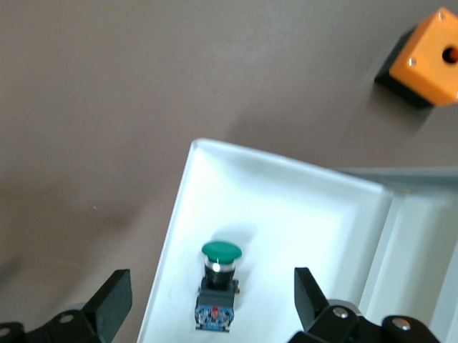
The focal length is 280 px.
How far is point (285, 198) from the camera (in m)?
0.29
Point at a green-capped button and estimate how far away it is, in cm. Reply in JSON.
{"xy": [220, 251], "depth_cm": 25.7}
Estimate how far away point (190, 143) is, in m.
0.36
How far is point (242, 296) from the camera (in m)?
0.29
